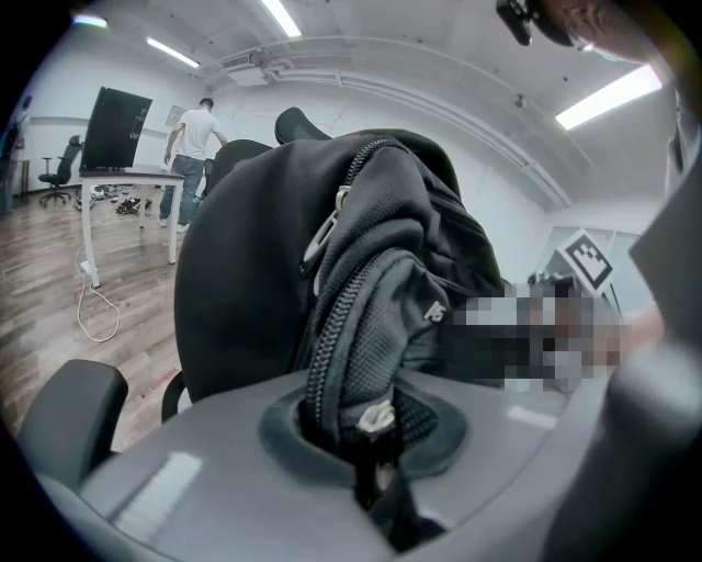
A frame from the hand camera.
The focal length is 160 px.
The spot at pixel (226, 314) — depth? It's 0.11 m away.
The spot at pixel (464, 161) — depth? It's 2.04 m away.
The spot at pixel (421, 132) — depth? It's 2.03 m away.
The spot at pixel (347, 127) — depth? It's 2.22 m away.
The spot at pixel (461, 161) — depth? It's 2.05 m away.
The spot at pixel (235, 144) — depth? It's 0.25 m away.
